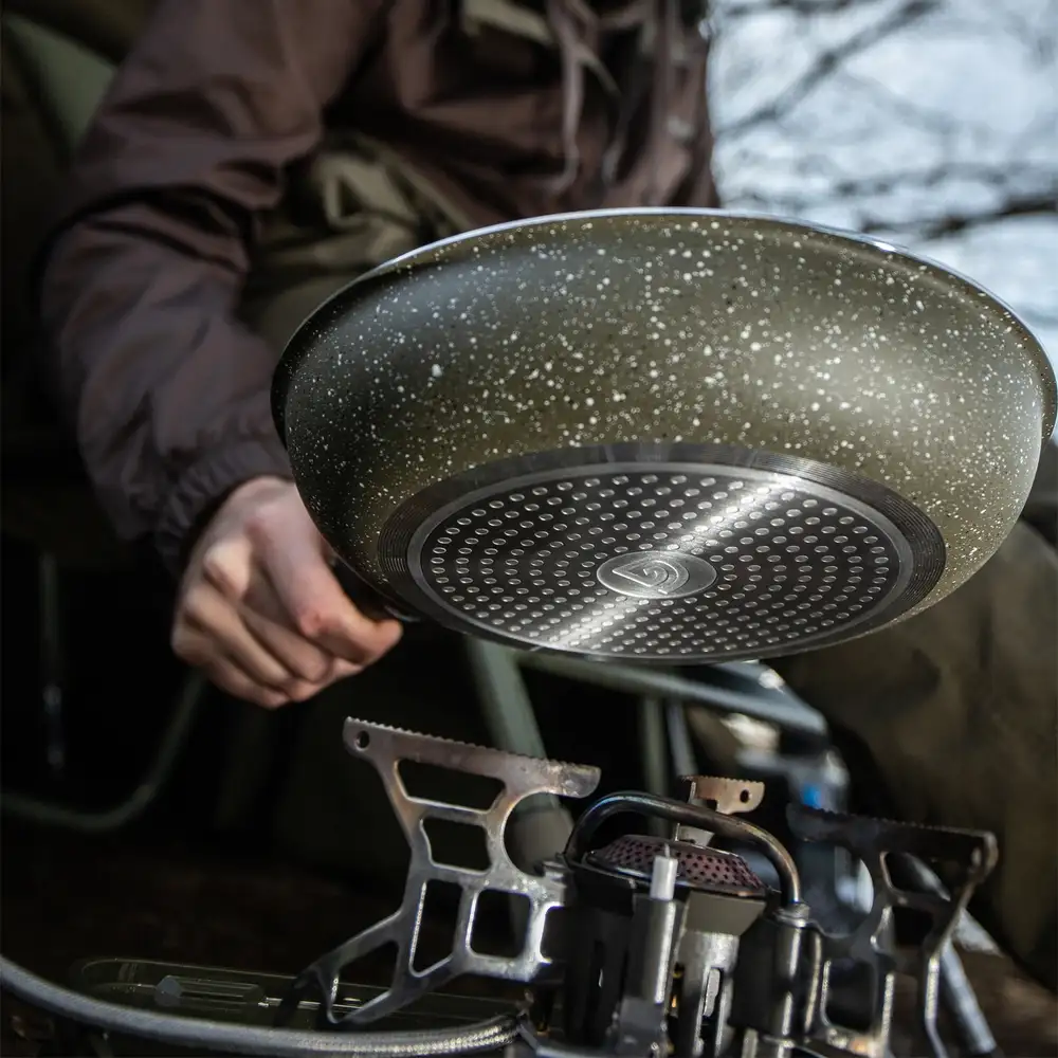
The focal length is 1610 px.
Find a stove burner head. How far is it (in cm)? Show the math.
Pixel: (688, 865)
Edges: (588, 853), (766, 887)
Span in the image = sqrt((766 - 588)^2 + (887 - 853)^2) = 181 px
Real span ≈ 6.2 cm
Distance from the camera = focal length * real span / span in the image = 1610 * 6.2 / 181 = 55.1 cm
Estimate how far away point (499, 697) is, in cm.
79.4
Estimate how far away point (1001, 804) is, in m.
0.779
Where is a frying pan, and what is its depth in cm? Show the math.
Pixel: (664, 432)
Edges: (278, 426), (1045, 437)
Span in the image = sqrt((1045 - 278)^2 + (437 - 426)^2) = 767 px
Real span ≈ 22.7 cm
Distance from the camera = focal length * real span / span in the image = 1610 * 22.7 / 767 = 47.6 cm
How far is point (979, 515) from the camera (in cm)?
49.9
